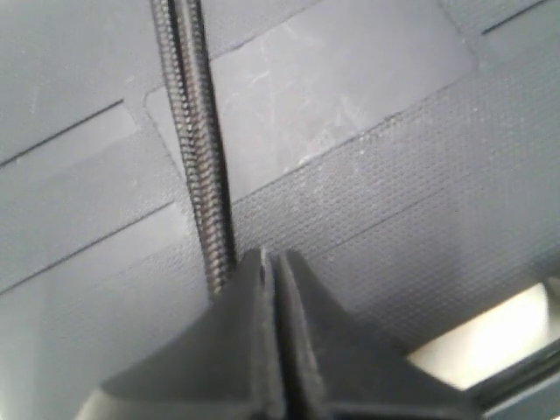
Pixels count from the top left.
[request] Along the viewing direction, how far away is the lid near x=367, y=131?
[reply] 13.7 centimeters
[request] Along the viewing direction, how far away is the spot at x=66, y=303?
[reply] 13.9 centimeters
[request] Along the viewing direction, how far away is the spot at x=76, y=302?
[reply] 13.9 centimeters
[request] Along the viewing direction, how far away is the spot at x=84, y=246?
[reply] 14.1 centimeters
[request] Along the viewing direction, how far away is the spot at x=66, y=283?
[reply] 14.0 centimeters
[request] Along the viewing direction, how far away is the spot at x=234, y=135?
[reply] 14.2 centimeters
